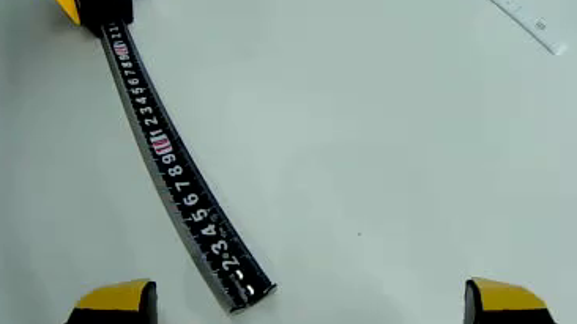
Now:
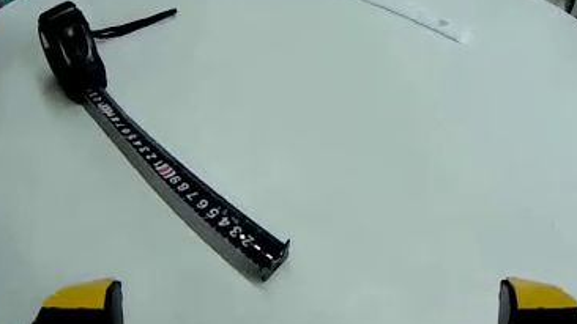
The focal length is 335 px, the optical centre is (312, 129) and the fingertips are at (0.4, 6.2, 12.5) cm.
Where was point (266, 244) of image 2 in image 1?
[249, 274]
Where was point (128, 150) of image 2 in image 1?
[129, 108]
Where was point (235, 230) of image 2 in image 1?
[219, 245]
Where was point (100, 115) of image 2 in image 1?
[112, 56]
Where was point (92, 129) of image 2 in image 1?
[103, 72]
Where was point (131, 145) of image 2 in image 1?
[132, 102]
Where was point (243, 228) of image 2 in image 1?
[229, 246]
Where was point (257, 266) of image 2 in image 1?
[231, 299]
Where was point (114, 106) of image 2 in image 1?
[131, 46]
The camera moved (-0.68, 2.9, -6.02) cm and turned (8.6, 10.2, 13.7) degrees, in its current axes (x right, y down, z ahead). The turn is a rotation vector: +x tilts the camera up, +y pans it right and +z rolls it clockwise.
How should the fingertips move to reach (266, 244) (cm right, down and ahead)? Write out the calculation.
Same point in image 1: (249, 274)
Lens distortion: large, but it has little effect on this depth
Without the rotation = (249, 274) rotated by (-8.6, -10.2, -13.7) degrees = (225, 367)
Parallax in y = 367 - 244 = 123 px
Pixels from centre = 367 - 129 = 238 px
Depth = (focal length * move down - pixels from centre * move ahead) / parallax = (335 * 2.9 - 238 * (-6.02)) / 123 = (971.5 - (-1432.76)) / 123 = 2404.26 / 123 = 19.5 cm
Right of the camera: about -2.9 cm
Down from the camera: about 7.1 cm
From the fingertips = (right, down, depth) - fingertips = (-2.9, 7.1, 19.5) - (0.4, 6.2, 12.5) = (-3.3, 0.9, 7.0) cm
Would closing now pinch that exact spot? no
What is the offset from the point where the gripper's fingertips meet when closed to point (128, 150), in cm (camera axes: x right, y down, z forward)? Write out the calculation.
Same point in image 1: (129, 108)
Lens distortion: large, but it has little effect on this depth
Without the rotation = (129, 108) rotated by (-8.6, -10.2, -13.7) degrees = (46, 217)
Parallax in x = 46 - 128 = -82 px
Pixels from centre = 46 - 312 = -266 px
Depth = (focal length * move right - pixels from centre * move ahead) / parallax = (335 * (-0.68) - (-266) * (-6.02)) / (-82) = (-227.8 - 1601.32) / (-82) = -1829.12 / (-82) = 22.3 cm
Right of the camera: about -13.8 cm
Down from the camera: about 1.6 cm
From the fingertips = (right, down, depth) - fingertips = (-13.8, 1.6, 22.3) - (0.4, 6.2, 12.5) = (-14.2, -4.6, 9.8) cm
Would closing now pinch that exact spot? no
